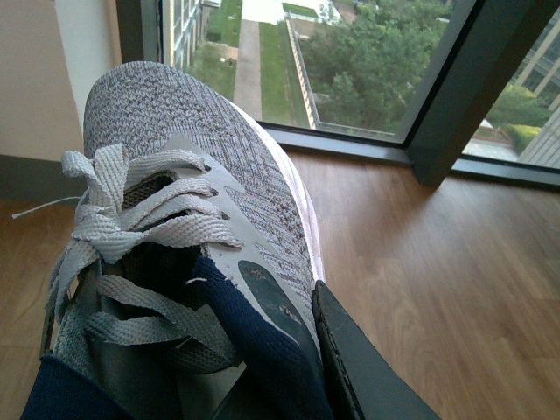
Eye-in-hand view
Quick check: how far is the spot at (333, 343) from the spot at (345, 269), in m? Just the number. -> 0.742
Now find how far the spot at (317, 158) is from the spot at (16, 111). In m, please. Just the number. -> 0.795
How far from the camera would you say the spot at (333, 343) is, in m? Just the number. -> 0.072
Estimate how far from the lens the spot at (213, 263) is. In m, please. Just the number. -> 0.071
